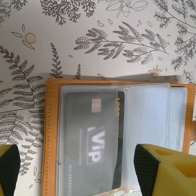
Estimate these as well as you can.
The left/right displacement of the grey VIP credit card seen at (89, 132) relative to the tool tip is 0.010 m to the right.
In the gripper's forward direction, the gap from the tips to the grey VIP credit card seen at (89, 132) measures 0.045 m.
